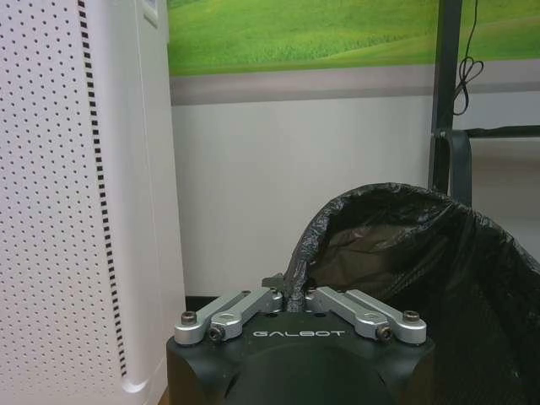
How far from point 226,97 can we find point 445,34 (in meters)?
0.601

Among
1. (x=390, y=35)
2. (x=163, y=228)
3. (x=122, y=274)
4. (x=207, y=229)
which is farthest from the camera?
(x=207, y=229)

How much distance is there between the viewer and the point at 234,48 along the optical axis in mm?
969

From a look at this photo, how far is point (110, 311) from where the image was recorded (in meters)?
0.558

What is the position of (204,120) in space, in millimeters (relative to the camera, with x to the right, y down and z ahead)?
(-204, -271, 1018)

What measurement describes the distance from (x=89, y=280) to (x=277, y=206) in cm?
61.2

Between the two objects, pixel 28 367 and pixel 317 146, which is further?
pixel 317 146

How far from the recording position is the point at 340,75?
0.962m

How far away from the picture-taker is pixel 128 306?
572mm

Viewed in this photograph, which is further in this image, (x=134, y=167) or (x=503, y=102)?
(x=503, y=102)

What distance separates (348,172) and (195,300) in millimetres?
664

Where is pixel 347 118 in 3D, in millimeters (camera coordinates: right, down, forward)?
(225, -267, 984)

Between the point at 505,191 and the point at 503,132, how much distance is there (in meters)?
0.393

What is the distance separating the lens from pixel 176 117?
40.27 inches

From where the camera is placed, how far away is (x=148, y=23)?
0.635 metres

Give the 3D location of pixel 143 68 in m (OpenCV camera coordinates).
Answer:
(-0.237, -0.261, 0.615)

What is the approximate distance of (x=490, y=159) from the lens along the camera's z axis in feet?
3.205

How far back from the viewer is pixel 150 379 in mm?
630

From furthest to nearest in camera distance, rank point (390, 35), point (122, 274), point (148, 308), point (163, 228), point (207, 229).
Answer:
point (207, 229) > point (390, 35) > point (163, 228) > point (148, 308) > point (122, 274)

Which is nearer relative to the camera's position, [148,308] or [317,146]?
[148,308]

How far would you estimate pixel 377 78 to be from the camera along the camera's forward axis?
0.955m

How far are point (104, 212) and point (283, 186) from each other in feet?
1.958

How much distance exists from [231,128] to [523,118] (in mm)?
850
